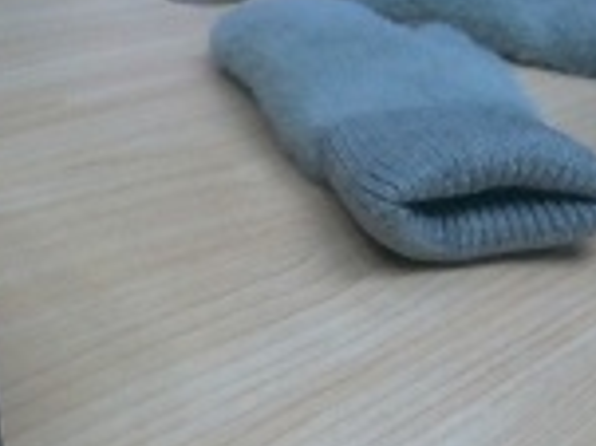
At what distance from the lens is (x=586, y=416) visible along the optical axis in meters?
0.20

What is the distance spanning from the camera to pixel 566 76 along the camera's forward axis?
1.351 ft

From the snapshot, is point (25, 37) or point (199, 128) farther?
point (25, 37)

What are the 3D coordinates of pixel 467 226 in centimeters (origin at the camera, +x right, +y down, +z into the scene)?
(5.0, 0.2, 25.2)

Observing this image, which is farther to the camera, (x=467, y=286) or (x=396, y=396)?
(x=467, y=286)

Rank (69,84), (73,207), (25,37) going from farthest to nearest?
(25,37)
(69,84)
(73,207)

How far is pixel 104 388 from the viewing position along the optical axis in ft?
0.68

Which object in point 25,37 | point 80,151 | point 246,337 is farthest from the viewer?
point 25,37

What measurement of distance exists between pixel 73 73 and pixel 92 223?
0.459ft

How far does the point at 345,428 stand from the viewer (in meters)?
0.20

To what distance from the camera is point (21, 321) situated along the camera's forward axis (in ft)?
0.75

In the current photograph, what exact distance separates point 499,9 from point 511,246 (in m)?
0.20

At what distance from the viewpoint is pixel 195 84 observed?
0.39 meters

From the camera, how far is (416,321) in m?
0.23

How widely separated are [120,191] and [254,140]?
0.207ft

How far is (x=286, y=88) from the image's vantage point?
12.65 inches

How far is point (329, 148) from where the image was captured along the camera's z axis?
0.28 metres

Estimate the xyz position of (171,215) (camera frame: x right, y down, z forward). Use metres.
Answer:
(-0.041, -0.002, 0.284)

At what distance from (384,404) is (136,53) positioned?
0.887ft

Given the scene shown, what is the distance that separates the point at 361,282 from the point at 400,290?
0.01 m

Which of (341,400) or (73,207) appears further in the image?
(73,207)

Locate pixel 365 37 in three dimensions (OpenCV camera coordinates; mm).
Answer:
(27, -72, 345)

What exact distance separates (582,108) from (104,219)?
215 mm
